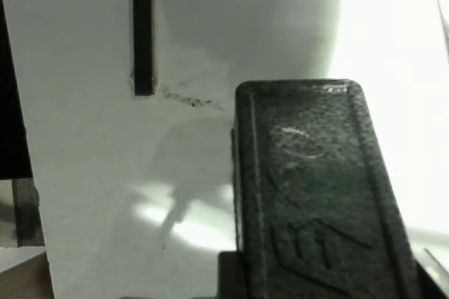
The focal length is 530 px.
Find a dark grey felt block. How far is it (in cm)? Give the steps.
Location: (322, 178)
Endpoints: (241, 261), (401, 220)
Size in pixels = sqrt((401 - 241)**2 + (261 - 220)**2) = 165 px
True size ~ 5.0 cm
Distance from the camera = focal length * true size / size in pixels = 530 * 5.0 / 165 = 16.1 cm
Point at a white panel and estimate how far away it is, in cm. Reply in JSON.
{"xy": [104, 185], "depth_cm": 28.2}
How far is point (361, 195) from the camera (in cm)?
16.8
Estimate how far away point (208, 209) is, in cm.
27.1
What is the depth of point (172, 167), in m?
0.27
